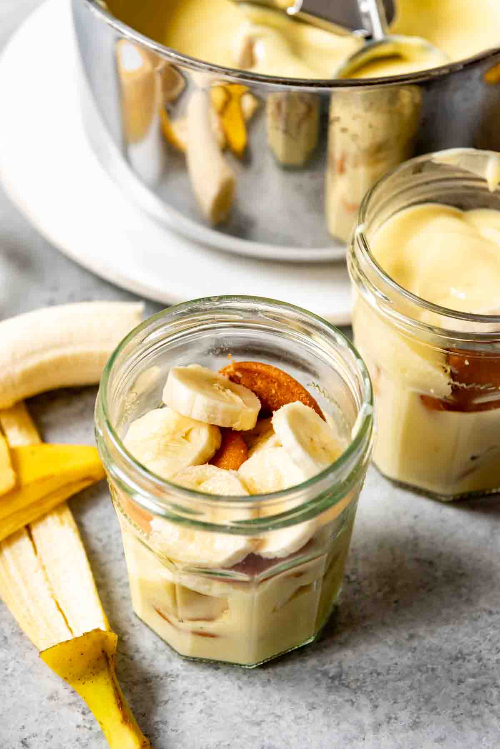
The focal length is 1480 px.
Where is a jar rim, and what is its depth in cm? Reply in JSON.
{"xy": [233, 502], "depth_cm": 41.3}
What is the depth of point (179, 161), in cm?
54.8
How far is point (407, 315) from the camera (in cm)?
48.4
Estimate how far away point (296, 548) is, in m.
0.431
